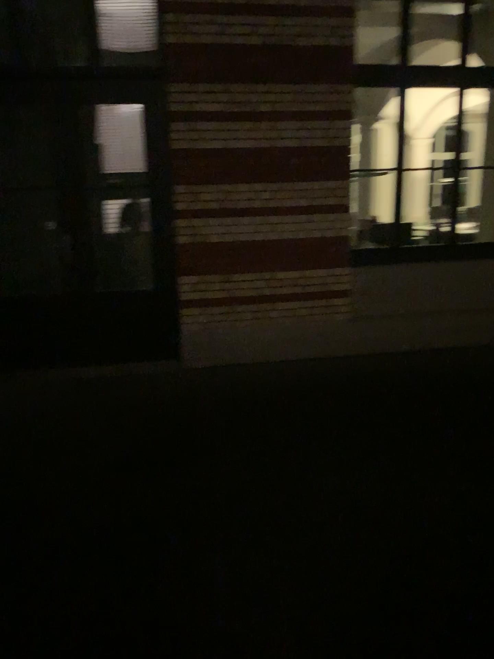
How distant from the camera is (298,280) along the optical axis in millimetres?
4906

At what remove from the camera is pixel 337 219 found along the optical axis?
482 cm

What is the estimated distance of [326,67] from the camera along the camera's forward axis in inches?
178

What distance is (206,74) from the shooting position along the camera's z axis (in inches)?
173

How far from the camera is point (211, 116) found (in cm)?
448

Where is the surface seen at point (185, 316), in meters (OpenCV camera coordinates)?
(-0.54, -0.05, 4.82)

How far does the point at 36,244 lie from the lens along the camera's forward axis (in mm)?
4688

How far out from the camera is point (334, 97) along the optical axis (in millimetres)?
4574

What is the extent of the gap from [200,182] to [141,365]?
66.5 inches

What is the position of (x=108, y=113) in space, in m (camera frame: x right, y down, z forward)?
(-1.15, -1.74, 4.53)

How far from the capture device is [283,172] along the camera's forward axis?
15.3 feet

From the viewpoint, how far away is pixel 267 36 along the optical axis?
4398 millimetres

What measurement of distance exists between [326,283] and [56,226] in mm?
2419

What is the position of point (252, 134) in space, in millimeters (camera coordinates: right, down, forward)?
(52, -1572, 4551)
